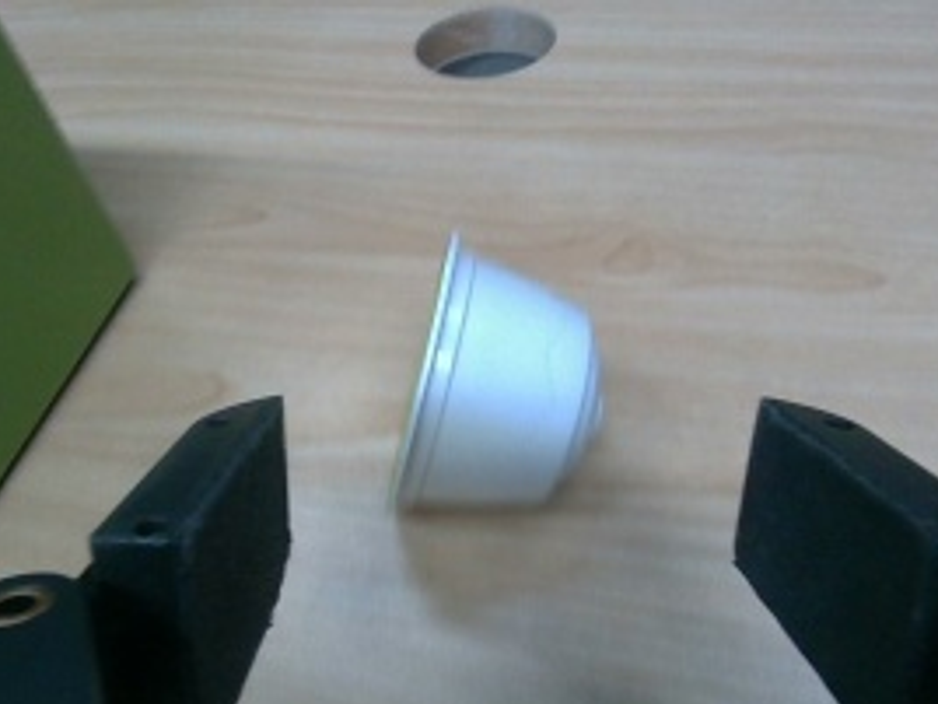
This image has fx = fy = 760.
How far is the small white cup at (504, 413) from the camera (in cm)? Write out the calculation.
Physical size ≈ 4.0 cm
Edges: (483, 505), (536, 283)
Apparent size = sqrt((536 - 483)^2 + (505 - 283)^2) = 228 px
Distance = focal length * physical size / apparent size = 760 * 4.0 / 228 = 13.3 cm
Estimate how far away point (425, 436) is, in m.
0.124
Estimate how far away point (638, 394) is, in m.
0.166
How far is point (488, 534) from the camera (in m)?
0.150
